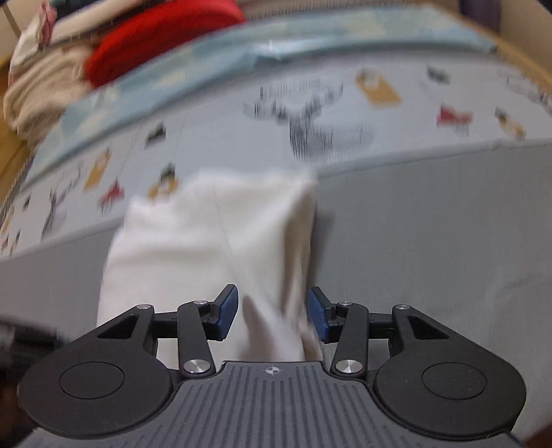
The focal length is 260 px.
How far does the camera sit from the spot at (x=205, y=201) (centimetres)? 21.6 centimetres
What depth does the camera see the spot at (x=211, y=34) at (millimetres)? 615 millimetres
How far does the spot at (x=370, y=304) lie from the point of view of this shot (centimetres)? 21.9 centimetres
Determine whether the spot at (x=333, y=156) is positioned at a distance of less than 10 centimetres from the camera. nope
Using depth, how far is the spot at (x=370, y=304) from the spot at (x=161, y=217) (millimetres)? 211 millimetres
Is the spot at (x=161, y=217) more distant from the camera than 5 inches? yep
